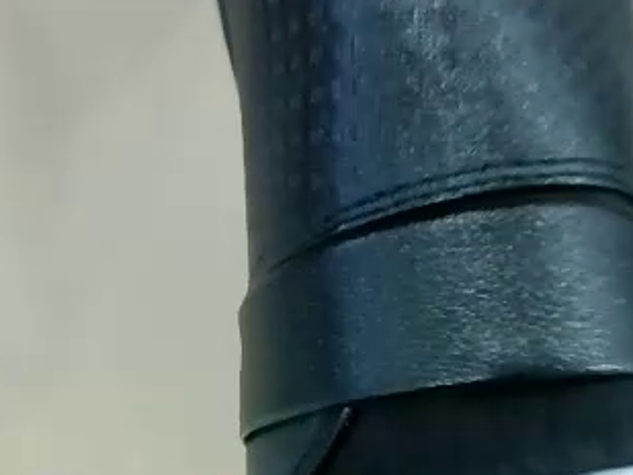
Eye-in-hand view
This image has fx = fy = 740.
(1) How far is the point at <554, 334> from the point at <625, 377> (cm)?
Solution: 1.2 cm
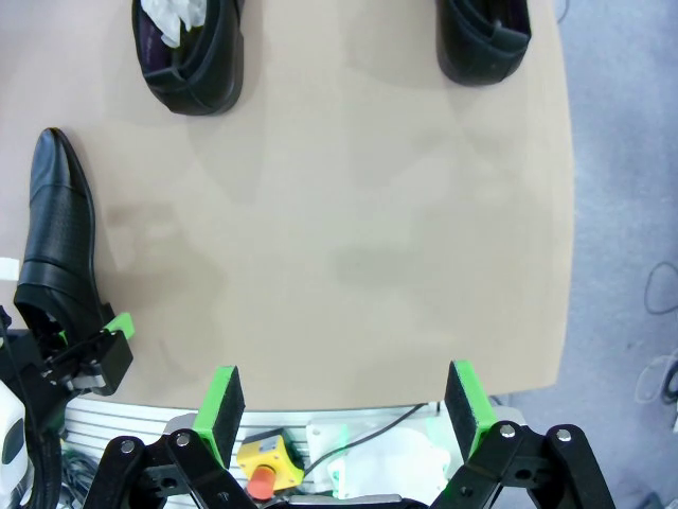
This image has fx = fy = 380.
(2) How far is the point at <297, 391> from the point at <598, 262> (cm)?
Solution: 132.3 cm
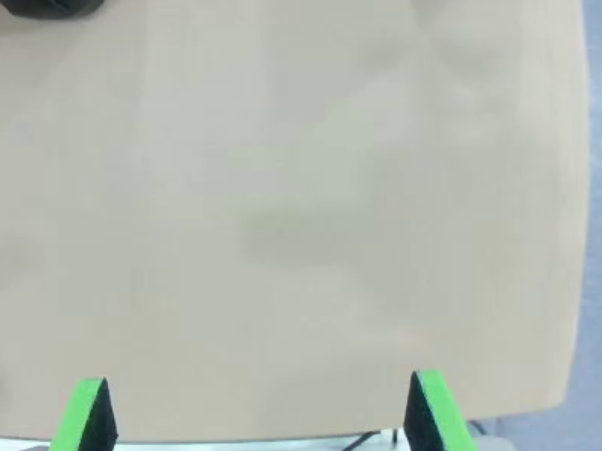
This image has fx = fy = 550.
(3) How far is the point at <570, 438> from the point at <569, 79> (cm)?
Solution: 145.9 cm
